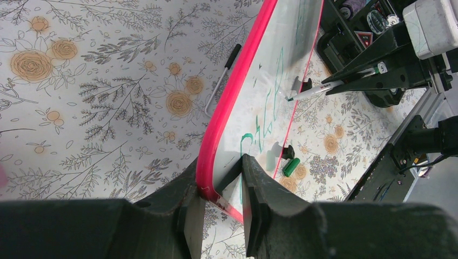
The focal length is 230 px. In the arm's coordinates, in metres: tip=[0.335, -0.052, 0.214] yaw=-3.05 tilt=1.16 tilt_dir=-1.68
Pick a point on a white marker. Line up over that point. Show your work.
White marker: at (325, 87)
Spot straight below the gripper: (166, 175)
Gap right in the image: about 0.169 m
Gap up in the image: about 0.112 m
Image right, in the arm's axes = (cos(yaw), sin(yaw)) = (cos(-3.05), sin(-3.05)) = (-0.996, -0.091)
Image up, in the arm's axes = (-sin(yaw), cos(yaw)) = (0.091, -0.996)
Move = gap right * image right + gap up * image up = 0.169 * (-0.996, -0.091) + 0.112 * (0.091, -0.996) = (-0.158, -0.127) m
Target = tip + move = (0.335, -0.052) + (-0.158, -0.127) = (0.177, -0.179) m
Distance to move = sqrt((-0.158)^2 + (-0.127)^2) = 0.203 m
Lined up before moving (within 0.02 m)? 0.203 >= 0.02, so no
